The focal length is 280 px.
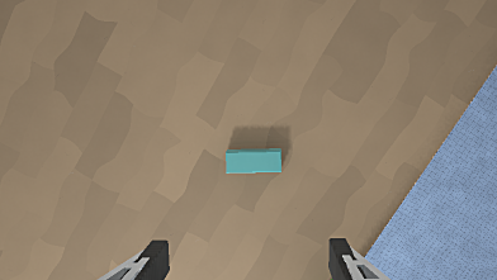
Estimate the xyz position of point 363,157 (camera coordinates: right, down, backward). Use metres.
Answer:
(0.151, 0.023, -0.354)

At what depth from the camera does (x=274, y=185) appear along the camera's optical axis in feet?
1.213

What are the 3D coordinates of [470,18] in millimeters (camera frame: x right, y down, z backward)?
(271, -147, -313)

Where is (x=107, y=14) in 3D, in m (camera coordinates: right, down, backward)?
(-0.163, -0.149, -0.347)

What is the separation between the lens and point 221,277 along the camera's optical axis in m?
0.399

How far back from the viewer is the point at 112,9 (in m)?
0.346

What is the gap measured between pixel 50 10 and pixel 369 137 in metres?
0.414

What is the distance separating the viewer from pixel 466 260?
1104 millimetres

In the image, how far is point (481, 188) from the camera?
1.047 meters

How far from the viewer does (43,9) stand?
13.85 inches

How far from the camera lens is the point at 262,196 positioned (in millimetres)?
374

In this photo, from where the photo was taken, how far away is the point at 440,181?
1055mm

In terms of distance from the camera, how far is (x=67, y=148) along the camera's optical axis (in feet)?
1.250
